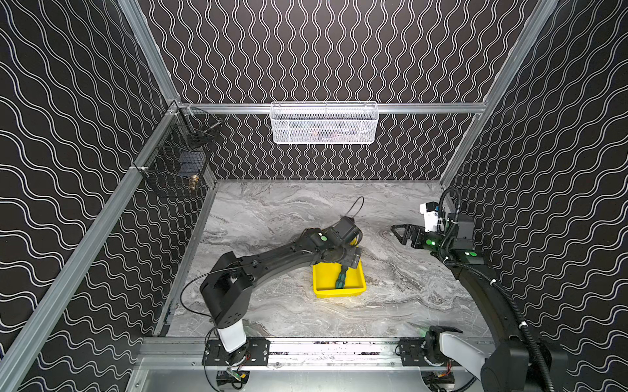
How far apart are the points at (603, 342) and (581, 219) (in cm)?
28.1
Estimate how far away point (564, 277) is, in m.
0.646
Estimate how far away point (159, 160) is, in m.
0.888
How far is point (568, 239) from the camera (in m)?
0.632
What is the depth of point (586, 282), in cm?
58.8
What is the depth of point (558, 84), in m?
0.669
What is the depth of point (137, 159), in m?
0.735
